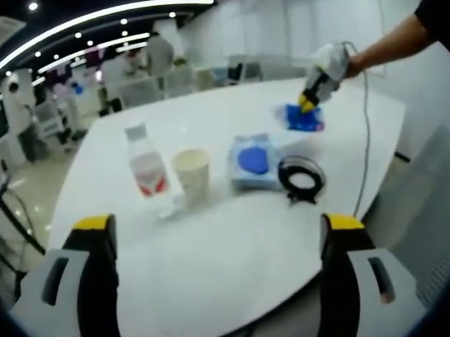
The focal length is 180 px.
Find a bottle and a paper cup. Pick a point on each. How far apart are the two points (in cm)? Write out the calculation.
Bottle: at (147, 163), depth ≈ 24.1 cm
Paper cup: at (190, 163), depth ≈ 30.8 cm
Difference across the image ≈ 5.6 cm
Depth difference = 30.8 − 24.1 = 6.7 cm
Distance = √(difference across the image² + depth difference²) = √(5.6² + 6.7²) = 8.7 cm
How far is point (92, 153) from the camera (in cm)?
54.5
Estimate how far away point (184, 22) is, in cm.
538.4
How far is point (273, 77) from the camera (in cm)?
159.9
